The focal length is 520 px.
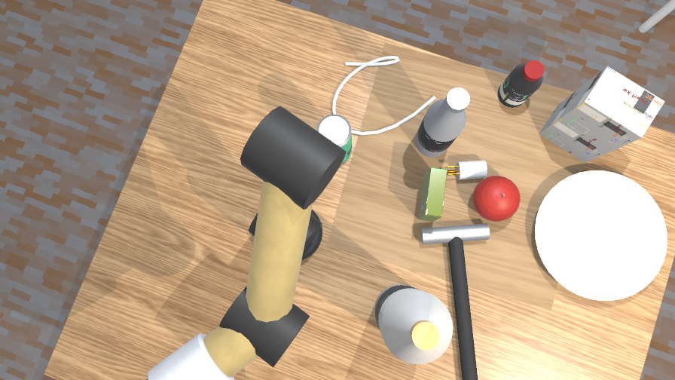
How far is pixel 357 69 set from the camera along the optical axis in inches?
36.37

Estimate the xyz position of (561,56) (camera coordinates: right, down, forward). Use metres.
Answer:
(0.756, -0.451, 1.751)

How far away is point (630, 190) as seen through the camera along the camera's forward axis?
0.87 metres

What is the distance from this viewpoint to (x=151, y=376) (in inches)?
23.75

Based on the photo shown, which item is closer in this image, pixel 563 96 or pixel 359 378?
pixel 359 378

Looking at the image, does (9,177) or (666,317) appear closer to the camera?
(666,317)

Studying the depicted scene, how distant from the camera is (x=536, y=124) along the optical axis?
2.971 ft

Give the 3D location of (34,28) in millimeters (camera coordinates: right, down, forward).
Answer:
(-1066, -568, 1826)

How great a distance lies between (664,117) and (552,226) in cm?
114.3

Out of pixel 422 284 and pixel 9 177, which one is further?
pixel 9 177

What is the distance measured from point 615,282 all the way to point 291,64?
26.08 inches

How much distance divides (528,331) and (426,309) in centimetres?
34.1

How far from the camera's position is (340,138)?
0.78 m

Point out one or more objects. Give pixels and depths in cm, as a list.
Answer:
- charger (469, 170): 86.7 cm
- hammer (459, 284): 84.6 cm
- bottle (413, 323): 58.3 cm

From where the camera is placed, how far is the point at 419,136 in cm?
84.5

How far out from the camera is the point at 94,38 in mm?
1814

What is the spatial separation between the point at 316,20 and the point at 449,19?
0.98m

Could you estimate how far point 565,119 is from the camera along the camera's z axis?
80.1cm
